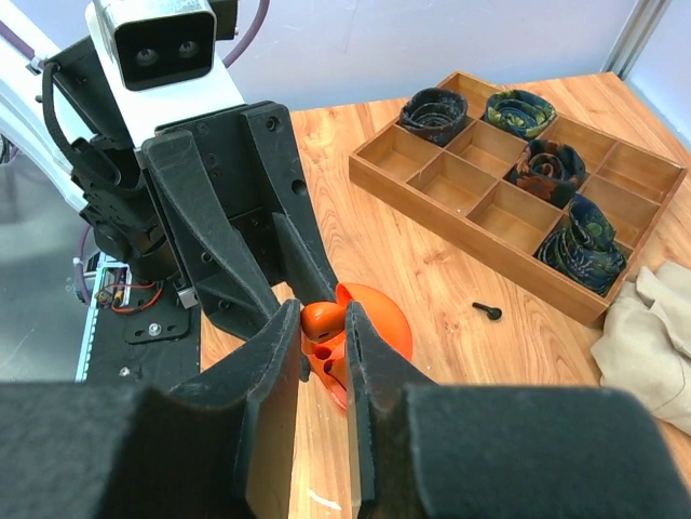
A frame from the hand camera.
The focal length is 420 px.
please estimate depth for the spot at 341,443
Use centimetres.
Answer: 39.7 centimetres
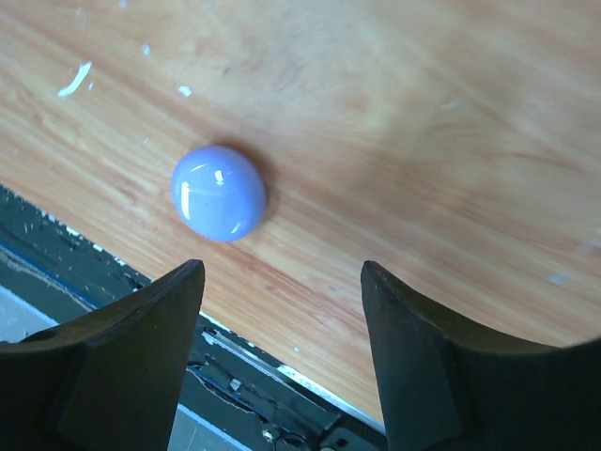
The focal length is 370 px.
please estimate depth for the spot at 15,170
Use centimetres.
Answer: 25.2 centimetres
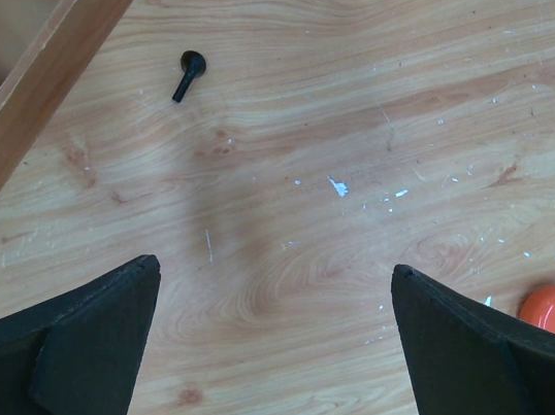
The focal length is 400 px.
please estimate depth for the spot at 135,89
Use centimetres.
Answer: 25.5 centimetres
